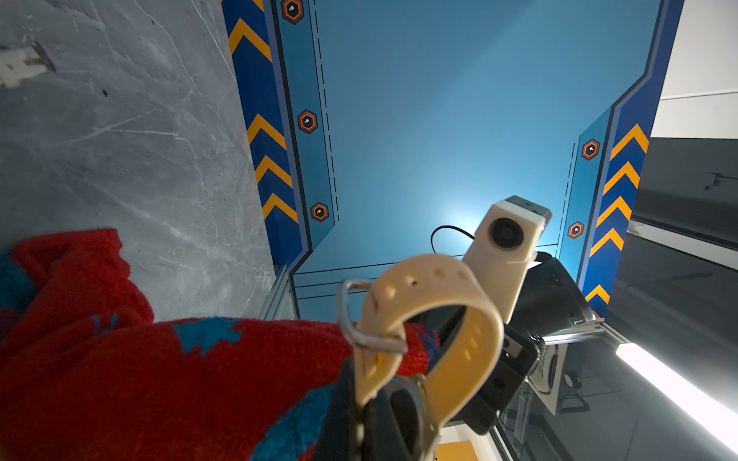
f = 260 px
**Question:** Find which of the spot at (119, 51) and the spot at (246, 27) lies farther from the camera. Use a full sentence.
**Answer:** Of the spot at (119, 51) and the spot at (246, 27), the more distant from the viewpoint is the spot at (246, 27).

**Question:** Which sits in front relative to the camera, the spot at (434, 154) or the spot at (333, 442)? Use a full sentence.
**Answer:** From the camera's viewpoint, the closer of the spot at (434, 154) and the spot at (333, 442) is the spot at (333, 442).

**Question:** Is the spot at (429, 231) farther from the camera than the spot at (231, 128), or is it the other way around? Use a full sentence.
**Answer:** Of the spot at (429, 231) and the spot at (231, 128), the one with the larger depth is the spot at (429, 231).

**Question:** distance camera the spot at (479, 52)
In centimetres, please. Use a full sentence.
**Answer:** The camera depth at the spot at (479, 52) is 55.2 cm.

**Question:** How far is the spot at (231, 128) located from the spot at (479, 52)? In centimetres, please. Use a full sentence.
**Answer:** The distance of the spot at (231, 128) from the spot at (479, 52) is about 52.3 cm.

